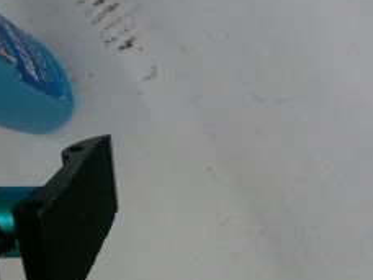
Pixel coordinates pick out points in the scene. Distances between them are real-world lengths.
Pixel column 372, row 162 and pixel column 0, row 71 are 27.4cm apart.
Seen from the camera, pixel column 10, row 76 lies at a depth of 19.9cm.
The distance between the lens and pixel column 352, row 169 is 28.6cm.
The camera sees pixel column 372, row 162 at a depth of 28.6cm.
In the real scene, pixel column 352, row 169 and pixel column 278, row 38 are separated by 12.6cm, point to point.
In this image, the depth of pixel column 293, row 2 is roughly 30.2cm.
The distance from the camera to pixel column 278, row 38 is 29.9cm.
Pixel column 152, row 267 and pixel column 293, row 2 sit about 25.1cm from each other.
